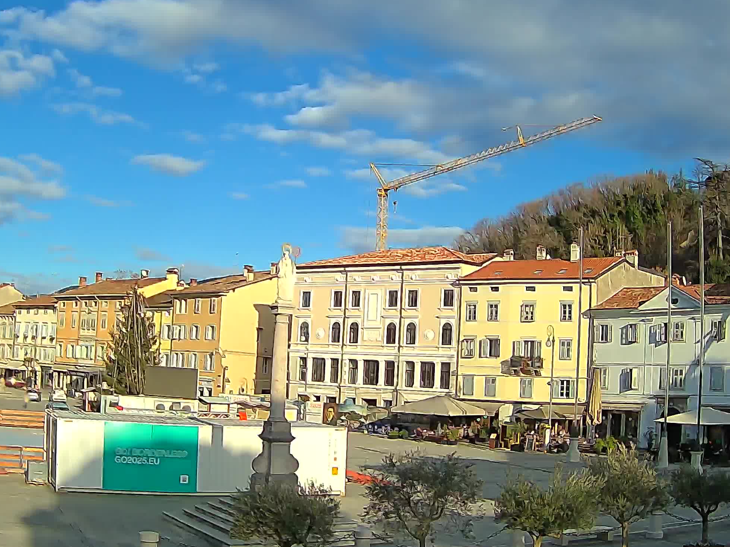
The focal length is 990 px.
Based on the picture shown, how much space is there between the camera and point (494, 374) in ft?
210

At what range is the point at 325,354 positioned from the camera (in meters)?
71.9

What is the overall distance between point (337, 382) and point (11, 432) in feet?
89.3

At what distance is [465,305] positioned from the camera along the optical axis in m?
65.7

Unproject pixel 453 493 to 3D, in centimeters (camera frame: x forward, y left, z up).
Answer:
(1785, -159, -398)

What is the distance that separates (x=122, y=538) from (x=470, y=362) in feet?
141

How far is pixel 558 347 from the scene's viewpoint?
202 feet

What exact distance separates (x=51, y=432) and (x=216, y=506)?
31.9ft

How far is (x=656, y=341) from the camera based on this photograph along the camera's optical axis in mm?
57068

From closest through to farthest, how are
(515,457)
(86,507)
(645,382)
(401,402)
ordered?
(86,507) → (515,457) → (645,382) → (401,402)

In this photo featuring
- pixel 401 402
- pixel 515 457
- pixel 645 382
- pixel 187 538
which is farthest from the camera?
pixel 401 402

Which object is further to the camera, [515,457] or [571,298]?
[571,298]

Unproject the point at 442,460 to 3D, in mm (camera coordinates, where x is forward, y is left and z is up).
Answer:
(18789, -1475, -3563)

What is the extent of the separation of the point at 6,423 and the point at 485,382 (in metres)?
29.6

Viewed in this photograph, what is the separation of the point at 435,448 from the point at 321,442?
1999 centimetres

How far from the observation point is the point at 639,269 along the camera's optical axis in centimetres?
6637

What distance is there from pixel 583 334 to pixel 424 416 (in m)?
11.2

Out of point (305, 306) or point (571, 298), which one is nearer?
point (571, 298)

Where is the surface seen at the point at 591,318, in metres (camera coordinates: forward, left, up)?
(60.65, -13.82, -2.76)

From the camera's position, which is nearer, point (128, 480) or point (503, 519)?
point (503, 519)

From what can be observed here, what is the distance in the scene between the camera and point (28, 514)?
26.8 metres

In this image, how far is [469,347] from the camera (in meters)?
65.0

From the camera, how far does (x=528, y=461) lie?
46.4 metres
